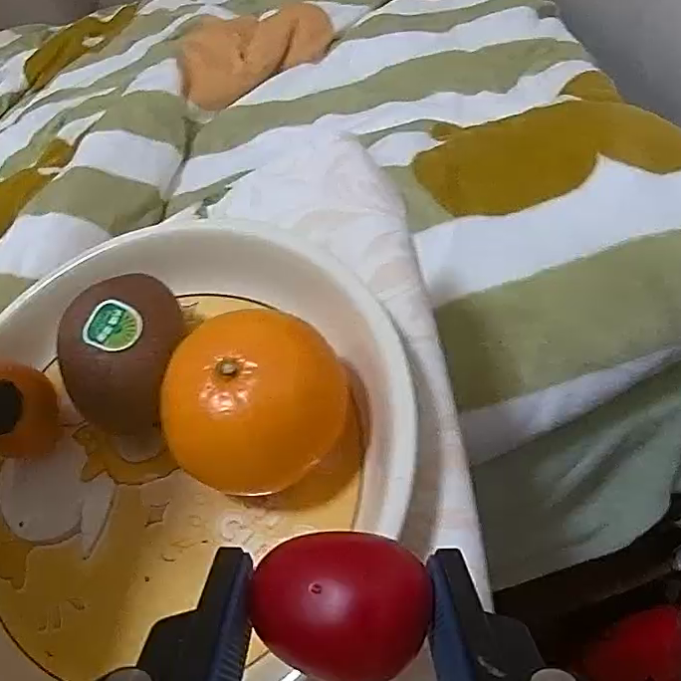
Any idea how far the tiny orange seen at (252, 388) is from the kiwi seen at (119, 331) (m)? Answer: 0.064 m
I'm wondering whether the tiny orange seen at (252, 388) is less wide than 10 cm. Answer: Yes
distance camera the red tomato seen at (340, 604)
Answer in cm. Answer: 10.5 cm
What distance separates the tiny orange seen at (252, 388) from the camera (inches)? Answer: 6.7 in
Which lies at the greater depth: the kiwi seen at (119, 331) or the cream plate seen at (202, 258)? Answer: The cream plate
